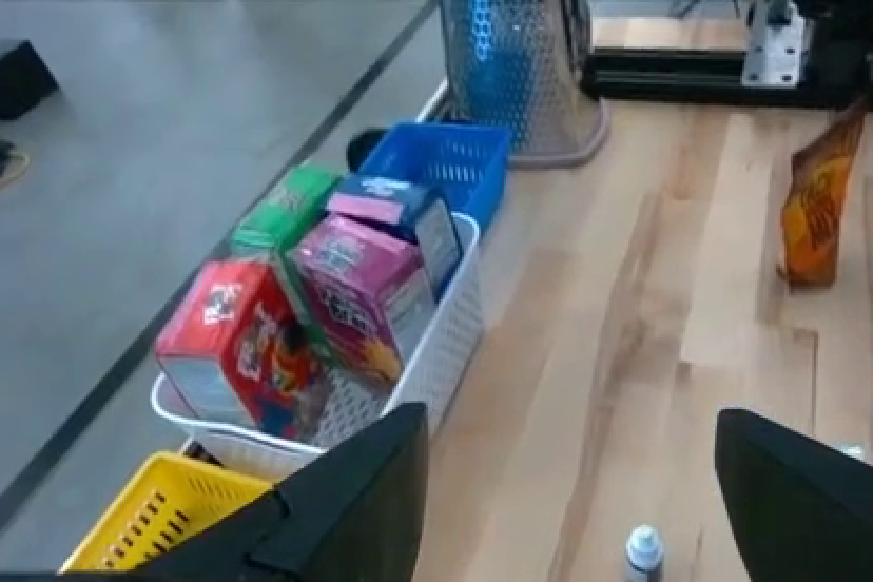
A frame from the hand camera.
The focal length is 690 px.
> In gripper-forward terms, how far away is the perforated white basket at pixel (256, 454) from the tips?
Approximately 22.8 cm.
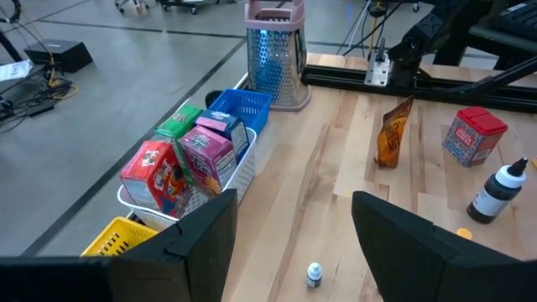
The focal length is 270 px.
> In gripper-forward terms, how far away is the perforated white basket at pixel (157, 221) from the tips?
Approximately 21.3 cm.
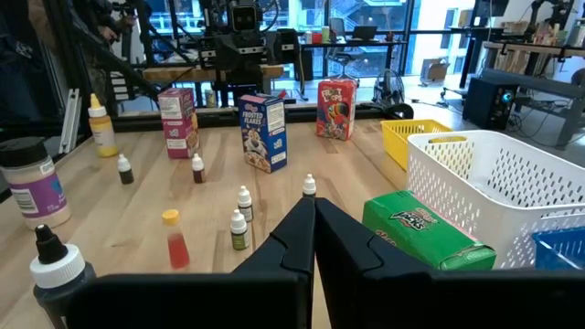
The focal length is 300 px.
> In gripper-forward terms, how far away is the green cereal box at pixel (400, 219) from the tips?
Approximately 6.4 cm.
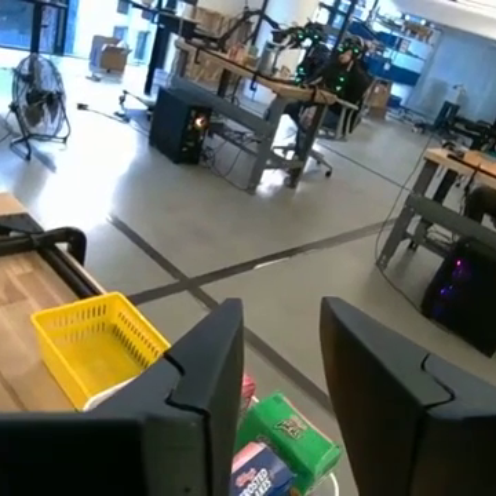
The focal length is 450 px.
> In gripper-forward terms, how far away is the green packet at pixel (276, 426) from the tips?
Approximately 19.0 cm.
